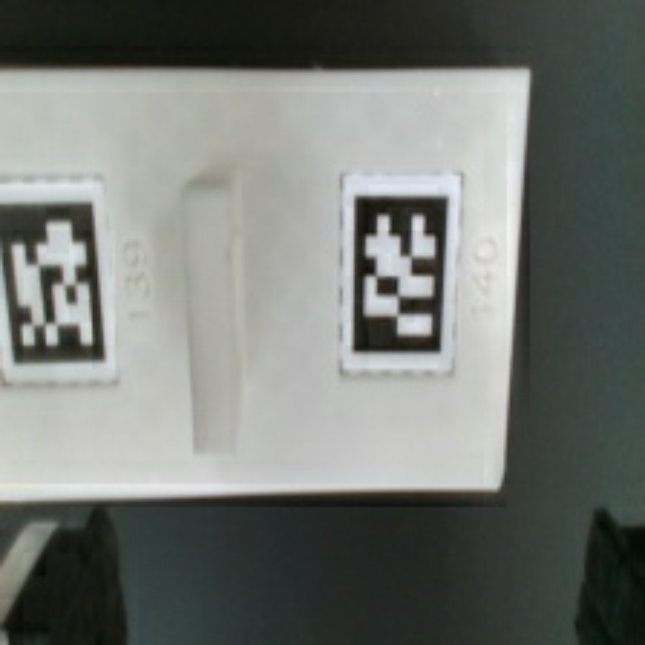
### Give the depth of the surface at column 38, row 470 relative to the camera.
~101 millimetres.

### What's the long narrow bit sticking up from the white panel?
a raised ridge, maybe a handle

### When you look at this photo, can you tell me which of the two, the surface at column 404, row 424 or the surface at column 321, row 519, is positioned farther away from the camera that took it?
The surface at column 321, row 519.

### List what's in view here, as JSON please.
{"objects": ["white panel with a raised ridge", "black and white marker next to 139", "black and white marker next to 140", "dark grey surface", "dark gripper fingers"]}

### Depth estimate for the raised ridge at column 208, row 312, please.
~79 millimetres.

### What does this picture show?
A white panel with two black and white square-patterned markers and a raised ridge between them, seen against a dark grey surface with gripper fingers at the bottom corners.

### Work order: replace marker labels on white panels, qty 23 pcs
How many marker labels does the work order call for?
23 pcs

